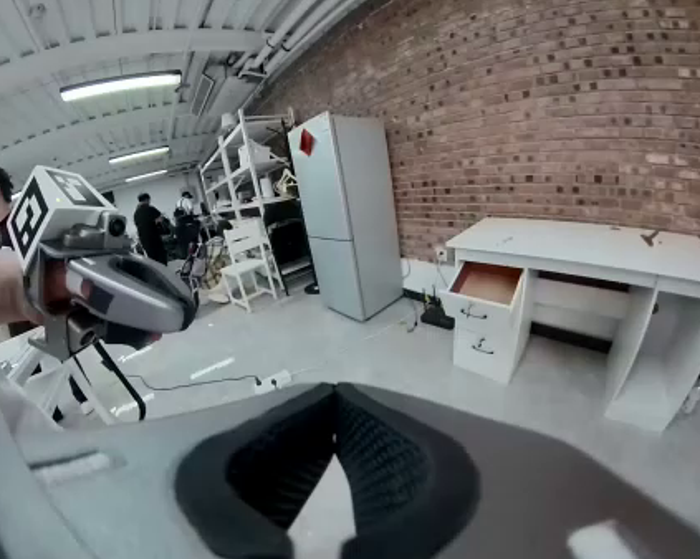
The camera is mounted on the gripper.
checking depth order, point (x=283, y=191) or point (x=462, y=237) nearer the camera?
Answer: Point (x=462, y=237)
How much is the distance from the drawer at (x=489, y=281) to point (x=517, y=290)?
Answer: 0.21 meters
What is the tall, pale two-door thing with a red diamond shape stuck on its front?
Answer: A refrigerator
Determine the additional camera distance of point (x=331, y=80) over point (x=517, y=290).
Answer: 1.00 meters
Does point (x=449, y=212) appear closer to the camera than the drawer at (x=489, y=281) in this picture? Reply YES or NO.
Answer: NO
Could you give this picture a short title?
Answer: Workshop with a brick wall
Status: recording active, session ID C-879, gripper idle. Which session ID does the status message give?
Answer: The session ID is C-879.
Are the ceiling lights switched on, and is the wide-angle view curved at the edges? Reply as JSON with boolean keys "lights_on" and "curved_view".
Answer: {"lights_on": true, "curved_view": true}
